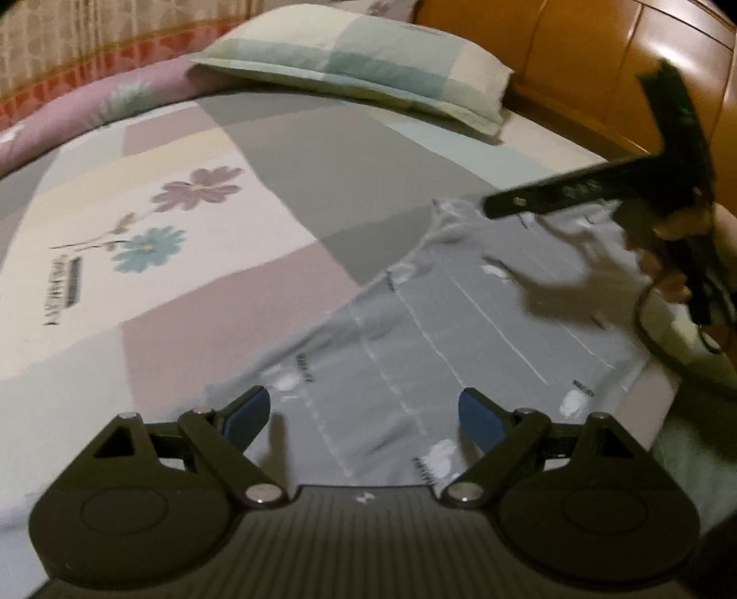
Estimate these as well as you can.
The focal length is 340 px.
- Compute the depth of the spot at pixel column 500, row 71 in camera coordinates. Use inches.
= 22.2
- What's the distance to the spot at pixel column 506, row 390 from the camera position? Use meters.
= 0.194
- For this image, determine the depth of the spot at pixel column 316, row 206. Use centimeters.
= 31.7
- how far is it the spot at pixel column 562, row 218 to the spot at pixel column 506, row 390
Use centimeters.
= 25.4
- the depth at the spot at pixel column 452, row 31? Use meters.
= 0.787
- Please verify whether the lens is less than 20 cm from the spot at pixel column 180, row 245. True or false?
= false
